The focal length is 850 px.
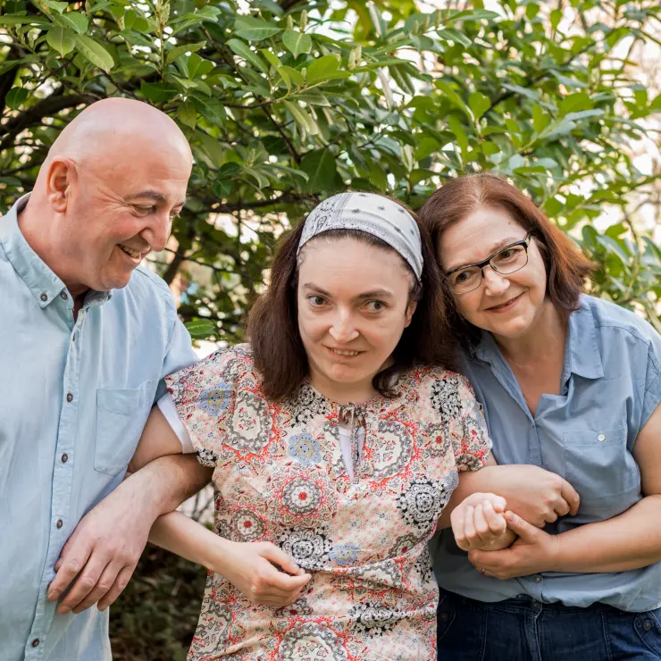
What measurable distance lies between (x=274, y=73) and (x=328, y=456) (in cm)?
107

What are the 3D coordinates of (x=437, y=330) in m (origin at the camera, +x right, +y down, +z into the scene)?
(0.29, 0.00, 2.35)

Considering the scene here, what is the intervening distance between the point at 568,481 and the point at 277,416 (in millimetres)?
827

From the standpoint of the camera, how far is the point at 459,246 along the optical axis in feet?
7.66

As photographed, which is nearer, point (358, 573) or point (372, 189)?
point (358, 573)

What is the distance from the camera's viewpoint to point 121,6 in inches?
86.7

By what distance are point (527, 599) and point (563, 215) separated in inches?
53.3

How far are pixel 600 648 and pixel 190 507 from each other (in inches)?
128

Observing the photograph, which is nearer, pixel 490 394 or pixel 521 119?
pixel 490 394

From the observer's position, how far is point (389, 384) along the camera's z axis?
7.70ft

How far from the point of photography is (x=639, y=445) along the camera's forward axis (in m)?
2.37

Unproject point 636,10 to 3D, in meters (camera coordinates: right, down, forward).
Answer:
(1.29, -1.35, 3.60)

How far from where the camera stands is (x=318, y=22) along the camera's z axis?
2740 millimetres

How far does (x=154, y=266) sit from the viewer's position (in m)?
4.02

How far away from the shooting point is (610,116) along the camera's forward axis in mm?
3248

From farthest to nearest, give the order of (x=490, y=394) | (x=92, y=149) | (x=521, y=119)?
(x=521, y=119)
(x=490, y=394)
(x=92, y=149)

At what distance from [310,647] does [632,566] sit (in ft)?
3.05

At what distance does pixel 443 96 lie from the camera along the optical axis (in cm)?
319

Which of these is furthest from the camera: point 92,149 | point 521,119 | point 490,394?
point 521,119

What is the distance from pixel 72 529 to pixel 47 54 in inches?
49.6

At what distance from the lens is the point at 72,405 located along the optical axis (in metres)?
2.04

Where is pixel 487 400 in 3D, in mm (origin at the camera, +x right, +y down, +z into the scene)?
(455, 204, 2477)

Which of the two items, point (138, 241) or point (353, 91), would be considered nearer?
point (138, 241)
